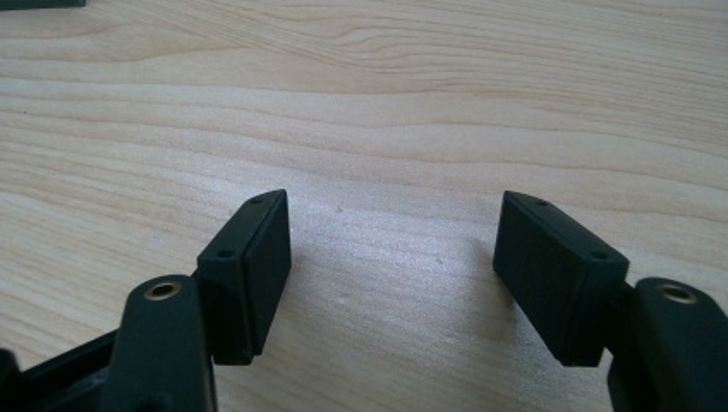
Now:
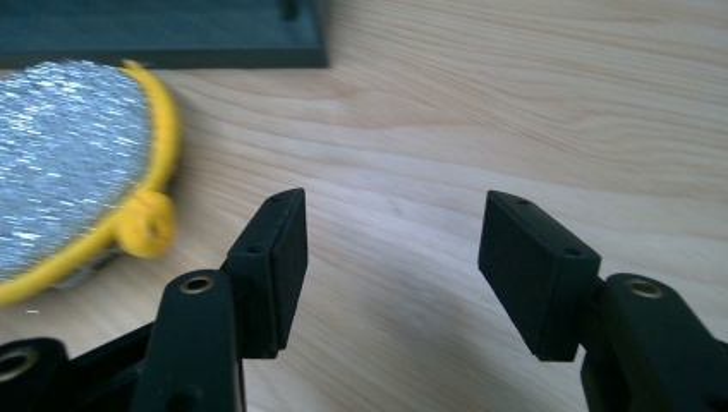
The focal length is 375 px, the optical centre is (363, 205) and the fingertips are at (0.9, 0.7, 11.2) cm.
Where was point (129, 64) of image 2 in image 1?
out of view
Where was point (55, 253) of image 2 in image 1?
out of view
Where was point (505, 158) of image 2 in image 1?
[267, 75]
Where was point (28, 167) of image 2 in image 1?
out of view
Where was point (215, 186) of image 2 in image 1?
out of view
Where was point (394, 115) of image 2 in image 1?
[151, 46]
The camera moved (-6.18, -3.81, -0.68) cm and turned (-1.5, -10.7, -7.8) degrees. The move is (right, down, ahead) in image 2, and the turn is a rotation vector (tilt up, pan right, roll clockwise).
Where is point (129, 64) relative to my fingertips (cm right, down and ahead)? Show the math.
Match in image 1: out of view, so can't triangulate
Estimated depth ~ 19.3 cm
Right of the camera ~ -12.2 cm
Down from the camera ~ -7.4 cm
From the fingertips = (right, down, depth) - fingertips = (-12.2, -7.4, 19.3) - (0.9, 0.7, 11.2) = (-13.1, -8.1, 8.1) cm
Between the fingers? no
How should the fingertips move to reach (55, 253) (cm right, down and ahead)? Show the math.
Match in image 1: out of view, so can't triangulate
Estimated depth ~ 12.6 cm
Right of the camera ~ -10.5 cm
Down from the camera ~ 1.6 cm
From the fingertips = (right, down, depth) - fingertips = (-10.5, 1.6, 12.6) - (0.9, 0.7, 11.2) = (-11.4, 0.9, 1.4) cm
Between the fingers? no
